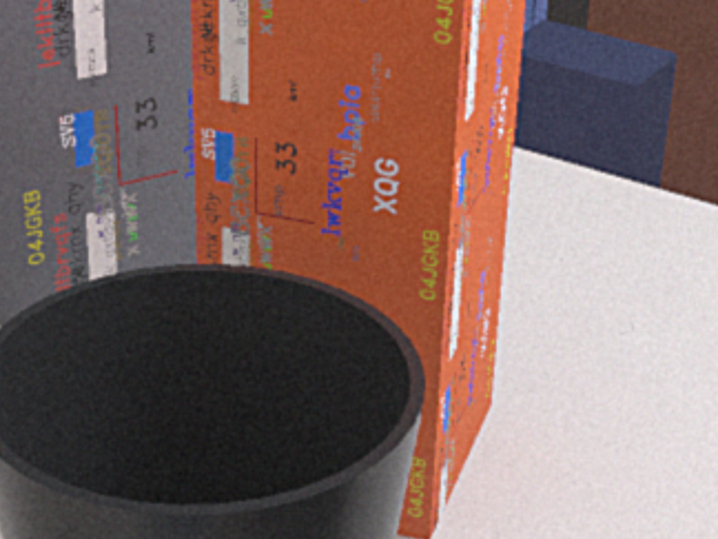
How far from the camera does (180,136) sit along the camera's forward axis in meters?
0.581

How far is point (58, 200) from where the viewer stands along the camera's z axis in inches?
22.30

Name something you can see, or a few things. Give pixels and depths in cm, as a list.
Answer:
- box (368, 54): 41.6 cm

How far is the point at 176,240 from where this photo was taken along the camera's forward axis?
0.599 metres

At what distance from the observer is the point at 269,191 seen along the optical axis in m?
0.443

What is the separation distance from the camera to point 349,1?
1.350ft

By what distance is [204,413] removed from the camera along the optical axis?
1.308 ft
